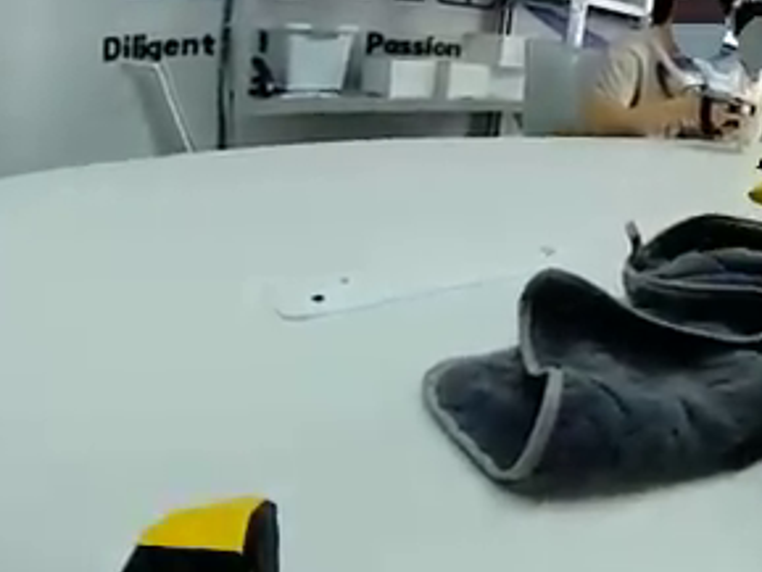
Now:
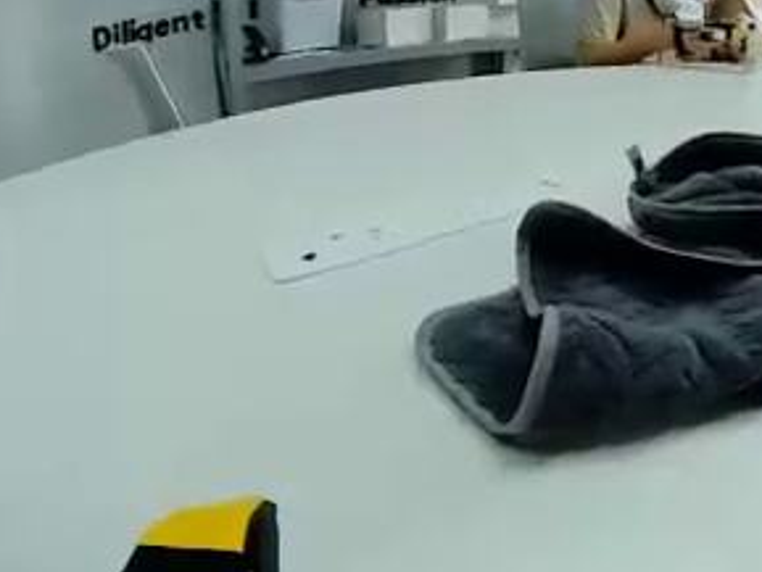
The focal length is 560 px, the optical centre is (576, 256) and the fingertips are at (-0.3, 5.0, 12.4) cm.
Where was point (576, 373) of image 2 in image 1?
[576, 430]
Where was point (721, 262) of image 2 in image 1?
[708, 336]
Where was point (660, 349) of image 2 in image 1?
[652, 412]
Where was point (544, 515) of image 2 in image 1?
[541, 557]
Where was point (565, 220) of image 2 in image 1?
[567, 288]
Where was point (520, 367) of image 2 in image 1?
[521, 420]
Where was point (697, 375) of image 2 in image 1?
[685, 437]
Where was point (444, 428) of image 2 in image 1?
[447, 471]
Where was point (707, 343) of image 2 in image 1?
[696, 409]
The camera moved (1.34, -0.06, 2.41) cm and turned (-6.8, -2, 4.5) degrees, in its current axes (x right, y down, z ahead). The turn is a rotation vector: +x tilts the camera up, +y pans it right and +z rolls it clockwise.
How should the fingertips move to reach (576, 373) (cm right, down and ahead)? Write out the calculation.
In image 1: (576, 430)
Lens distortion: small
Corrected for the turn = (576, 430) rotated by (6.8, 2, -4.5) degrees = (606, 358)
Parallax in x = 606 - 576 = 30 px
Pixels from centre = 606 - 576 = 30 px
Depth = (focal length * move right - pixels from centre * move ahead) / parallax = (560 * 1.34 - 30 * 2.41) / 30 = (750.4 - 72.3) / 30 = 678.1 / 30 = 22.6 cm
Right of the camera = (x - centre x) * depth / focal length = (576 - 576) * 22.6 / 560 = 0.0 cm
Down from the camera = (y - centre y) * depth / focal length = (373 - 256) * 22.6 / 560 = 4.7 cm
From the fingertips = (right, down, depth) - fingertips = (0.0, 4.7, 22.6) - (-0.3, 5.0, 12.4) = (0.3, -0.3, 10.2) cm
Between the fingers? no
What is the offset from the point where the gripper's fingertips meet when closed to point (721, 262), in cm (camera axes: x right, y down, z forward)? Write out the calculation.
In image 1: (708, 336)
Lens distortion: too large to triangulate
Depth ≈ 30.5 cm
Right of the camera ≈ 8.1 cm
Down from the camera ≈ 0.3 cm
From the fingertips = (right, down, depth) - fingertips = (8.1, 0.3, 30.5) - (-0.3, 5.0, 12.4) = (8.4, -4.7, 18.1) cm
Between the fingers? no
